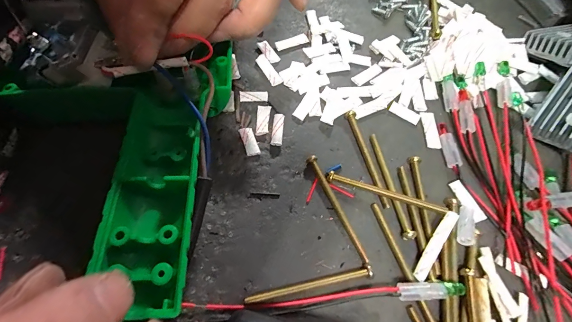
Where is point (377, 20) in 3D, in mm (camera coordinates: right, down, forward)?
(64, -99, 210)

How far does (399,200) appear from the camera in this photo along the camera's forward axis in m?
0.148

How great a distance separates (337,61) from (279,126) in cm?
6.2

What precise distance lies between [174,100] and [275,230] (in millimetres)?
88

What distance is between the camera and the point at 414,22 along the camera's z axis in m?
0.206

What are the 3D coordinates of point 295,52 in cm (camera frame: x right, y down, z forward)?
(0.6, -7.0, 19.1)

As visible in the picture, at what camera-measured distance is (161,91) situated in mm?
154

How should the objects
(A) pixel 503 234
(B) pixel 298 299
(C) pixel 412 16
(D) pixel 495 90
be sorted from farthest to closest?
(C) pixel 412 16 → (D) pixel 495 90 → (A) pixel 503 234 → (B) pixel 298 299

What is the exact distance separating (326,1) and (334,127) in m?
0.108

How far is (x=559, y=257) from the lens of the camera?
0.136 metres

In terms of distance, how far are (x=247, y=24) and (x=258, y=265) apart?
11.3 cm

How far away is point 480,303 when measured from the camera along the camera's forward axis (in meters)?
0.129

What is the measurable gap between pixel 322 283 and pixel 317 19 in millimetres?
169

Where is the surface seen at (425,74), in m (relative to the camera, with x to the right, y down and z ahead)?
(0.086, -0.053, 0.186)

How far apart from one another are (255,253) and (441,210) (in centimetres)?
8.9

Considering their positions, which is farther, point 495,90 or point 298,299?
point 495,90

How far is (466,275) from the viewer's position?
13.3 cm

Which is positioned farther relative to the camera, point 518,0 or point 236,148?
point 518,0

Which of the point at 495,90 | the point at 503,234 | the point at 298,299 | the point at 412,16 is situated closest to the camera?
the point at 298,299

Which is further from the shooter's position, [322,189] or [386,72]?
[386,72]

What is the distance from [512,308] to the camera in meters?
0.130

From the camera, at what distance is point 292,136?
0.548 ft

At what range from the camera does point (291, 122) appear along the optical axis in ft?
0.560
